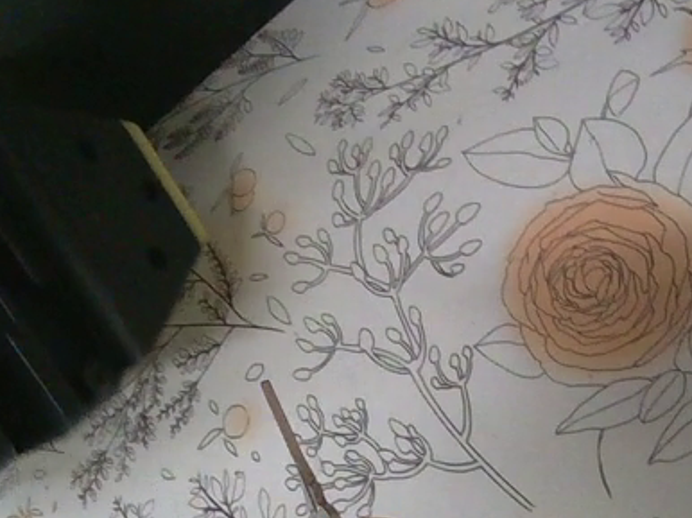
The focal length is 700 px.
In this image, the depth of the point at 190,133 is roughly 228 mm.
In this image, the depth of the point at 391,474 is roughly 151 mm.
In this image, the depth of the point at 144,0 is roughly 190 mm.
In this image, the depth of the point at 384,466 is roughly 153 mm.
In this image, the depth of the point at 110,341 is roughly 145 mm.
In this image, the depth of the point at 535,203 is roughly 152 mm.
